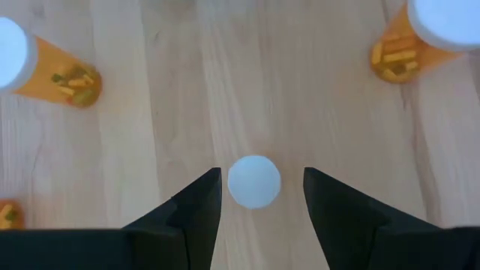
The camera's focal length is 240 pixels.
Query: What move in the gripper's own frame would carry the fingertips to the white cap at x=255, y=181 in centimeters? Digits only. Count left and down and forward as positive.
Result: (0.3, 0.7, 1.1)
